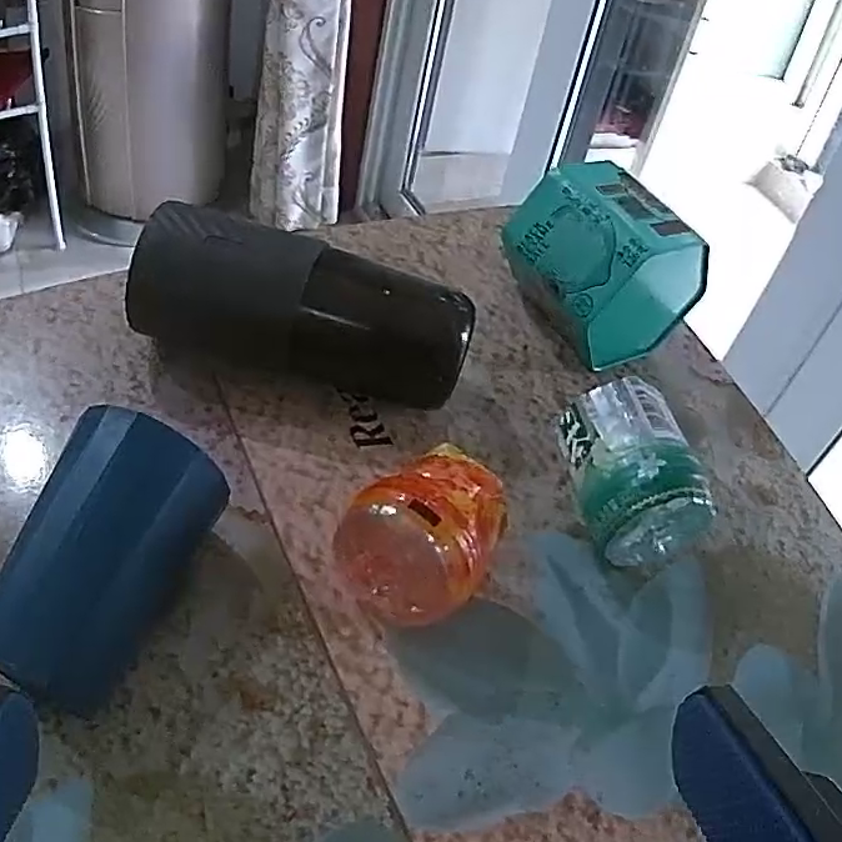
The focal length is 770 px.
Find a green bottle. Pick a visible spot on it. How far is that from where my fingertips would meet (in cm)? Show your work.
Where the fingertips would meet: pixel (367, 673), depth ≈ 13.1 cm
Green bottle: pixel (637, 474), depth ≈ 34.1 cm
Ahead = object depth − fingertip depth = 34.1 − 13.1 = 21.0 cm
Right of the fingertips ≈ 12.5 cm
Down from the fingertips ≈ -3.4 cm
Distance = √(ahead² + right² + down²) = √(21.0² + 12.5² + (-3.4)²) = 24.7 cm
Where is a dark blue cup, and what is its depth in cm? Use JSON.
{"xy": [131, 496], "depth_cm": 29.1}
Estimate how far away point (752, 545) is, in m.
0.400
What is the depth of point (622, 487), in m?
0.344
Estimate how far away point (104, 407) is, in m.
0.307
